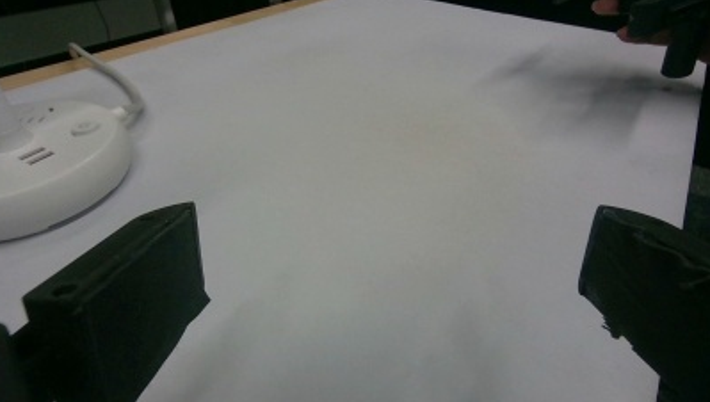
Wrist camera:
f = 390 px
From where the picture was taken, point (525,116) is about 0.330 meters away.
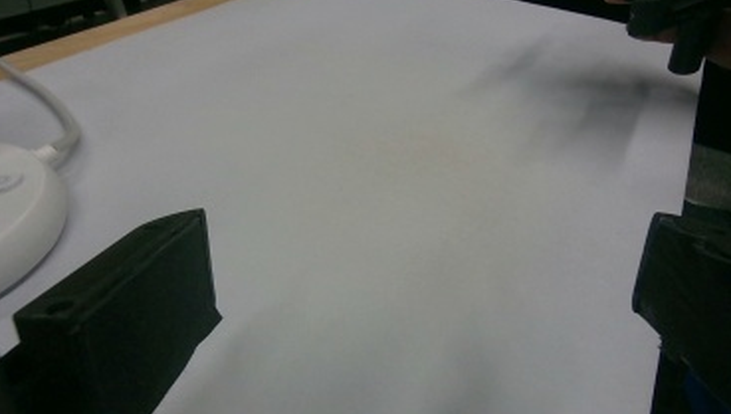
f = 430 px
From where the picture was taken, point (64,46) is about 0.416 meters away.
